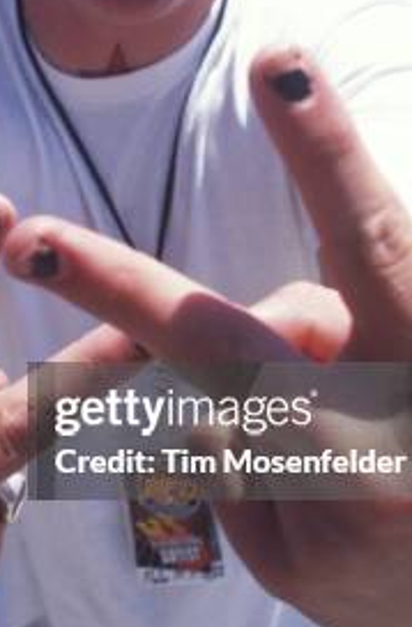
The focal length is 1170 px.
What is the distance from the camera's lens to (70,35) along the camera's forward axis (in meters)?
1.34

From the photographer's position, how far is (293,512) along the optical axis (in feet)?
3.10

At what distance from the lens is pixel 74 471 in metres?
1.03

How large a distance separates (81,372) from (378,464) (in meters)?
0.23

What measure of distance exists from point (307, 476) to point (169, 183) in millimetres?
523

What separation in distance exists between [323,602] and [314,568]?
0.14 ft

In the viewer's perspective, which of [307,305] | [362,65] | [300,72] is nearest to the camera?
[300,72]

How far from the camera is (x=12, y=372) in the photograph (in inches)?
55.8

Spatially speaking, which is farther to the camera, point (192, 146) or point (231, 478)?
point (192, 146)

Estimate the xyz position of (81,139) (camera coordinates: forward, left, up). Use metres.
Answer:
(1.34, 0.14, 0.20)

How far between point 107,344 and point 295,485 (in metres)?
0.19

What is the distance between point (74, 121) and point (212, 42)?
0.19 meters

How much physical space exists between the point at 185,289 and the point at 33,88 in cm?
60

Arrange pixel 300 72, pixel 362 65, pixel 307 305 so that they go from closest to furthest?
1. pixel 300 72
2. pixel 307 305
3. pixel 362 65

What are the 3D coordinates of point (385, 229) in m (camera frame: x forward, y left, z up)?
(0.81, -0.12, 0.06)

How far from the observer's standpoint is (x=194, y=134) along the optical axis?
133 centimetres

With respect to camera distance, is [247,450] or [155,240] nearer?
[247,450]

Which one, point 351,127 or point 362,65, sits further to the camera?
point 362,65

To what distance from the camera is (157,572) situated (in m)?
1.46

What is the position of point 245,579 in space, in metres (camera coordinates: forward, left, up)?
(1.49, -0.05, -0.33)

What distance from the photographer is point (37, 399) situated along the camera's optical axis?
864mm

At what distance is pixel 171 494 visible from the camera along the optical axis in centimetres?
134

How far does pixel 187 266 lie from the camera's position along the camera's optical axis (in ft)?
4.39
